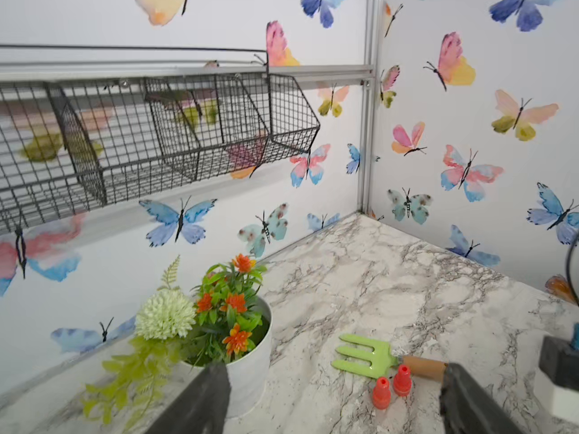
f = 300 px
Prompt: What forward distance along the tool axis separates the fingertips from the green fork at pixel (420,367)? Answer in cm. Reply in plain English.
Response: In the pointing direction, the distance still to close between the jaws and the green fork at pixel (420,367) is 24.0 cm.

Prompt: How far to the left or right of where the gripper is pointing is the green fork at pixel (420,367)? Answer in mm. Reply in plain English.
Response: Lining my fingers up with the green fork at pixel (420,367) takes a sideways move of 136 mm right.

